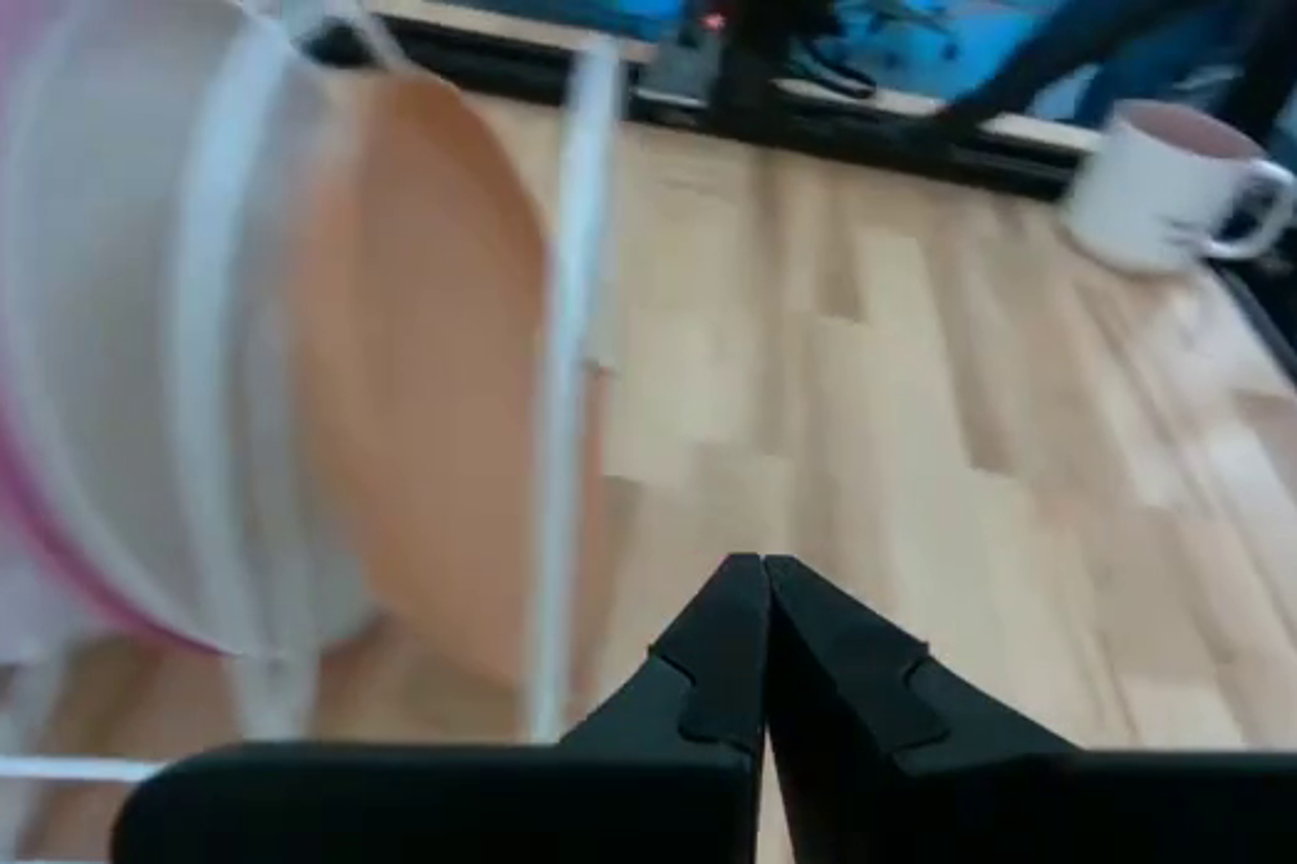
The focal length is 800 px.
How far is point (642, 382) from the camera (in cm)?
40.8
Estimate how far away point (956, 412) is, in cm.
43.0
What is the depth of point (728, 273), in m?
0.494
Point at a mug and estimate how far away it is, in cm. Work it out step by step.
Location: (1169, 172)
Edge pixels: (1141, 270), (1226, 128)
Apparent size = √((1226 - 1141)² + (270 - 128)²) = 165 px
True size ≈ 11.8 cm
Distance = focal length × true size / apparent size = 800 × 11.8 / 165 = 57.2 cm
